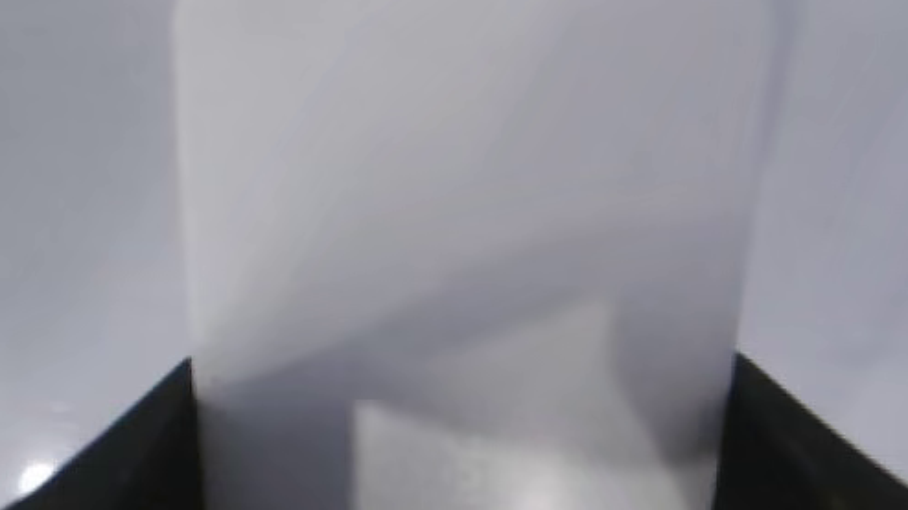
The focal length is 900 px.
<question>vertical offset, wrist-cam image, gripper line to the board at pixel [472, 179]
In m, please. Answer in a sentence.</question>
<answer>In the wrist view, the vertical jog that puts the tool tip in line with the board at pixel [472, 179] is 0.038 m up.</answer>
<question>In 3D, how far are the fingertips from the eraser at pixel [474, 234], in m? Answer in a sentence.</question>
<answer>The separation between the fingertips and the eraser at pixel [474, 234] measures 0.034 m.</answer>
